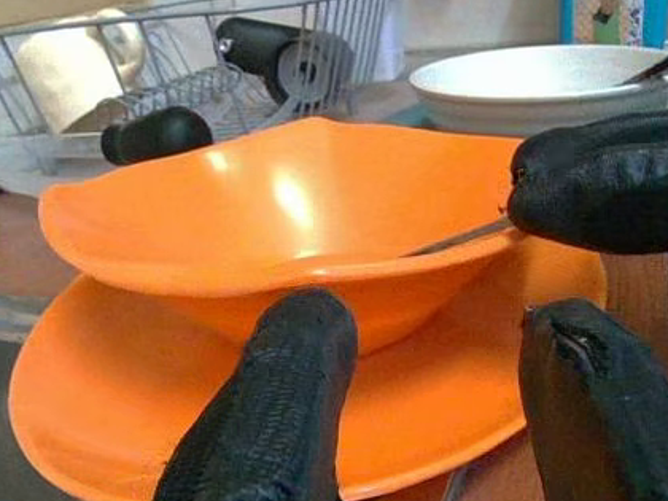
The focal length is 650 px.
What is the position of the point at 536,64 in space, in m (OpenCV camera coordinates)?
(0.146, -0.134, 0.458)

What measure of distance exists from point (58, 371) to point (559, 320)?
185 millimetres

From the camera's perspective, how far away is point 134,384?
0.220 metres

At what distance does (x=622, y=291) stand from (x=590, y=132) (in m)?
0.103

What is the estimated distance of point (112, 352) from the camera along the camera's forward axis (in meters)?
0.235

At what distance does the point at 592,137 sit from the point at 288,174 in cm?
16.2

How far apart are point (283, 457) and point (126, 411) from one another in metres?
0.159

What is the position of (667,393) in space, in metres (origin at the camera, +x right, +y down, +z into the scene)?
(0.037, 0.016, 0.068)

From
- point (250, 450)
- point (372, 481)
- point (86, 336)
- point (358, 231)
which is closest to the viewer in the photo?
point (250, 450)

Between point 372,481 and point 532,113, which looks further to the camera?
point 532,113

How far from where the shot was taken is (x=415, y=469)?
6.33 inches

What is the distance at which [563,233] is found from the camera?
0.167 metres

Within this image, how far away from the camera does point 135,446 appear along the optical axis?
0.621ft

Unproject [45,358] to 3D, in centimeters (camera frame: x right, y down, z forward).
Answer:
(-9.9, 3.7, 22.6)

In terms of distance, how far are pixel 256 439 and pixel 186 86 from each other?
62.0 cm

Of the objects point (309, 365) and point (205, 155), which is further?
point (205, 155)

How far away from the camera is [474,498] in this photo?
18.1 centimetres

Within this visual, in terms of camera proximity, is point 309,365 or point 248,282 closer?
point 309,365

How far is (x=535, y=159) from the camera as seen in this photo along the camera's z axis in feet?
0.647

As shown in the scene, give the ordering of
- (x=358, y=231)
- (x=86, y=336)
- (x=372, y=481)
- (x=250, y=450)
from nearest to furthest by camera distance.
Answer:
(x=250, y=450)
(x=372, y=481)
(x=86, y=336)
(x=358, y=231)

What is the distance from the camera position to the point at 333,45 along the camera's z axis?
57.2 centimetres

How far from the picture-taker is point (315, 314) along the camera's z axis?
9.2 centimetres

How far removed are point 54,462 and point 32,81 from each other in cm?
42.2
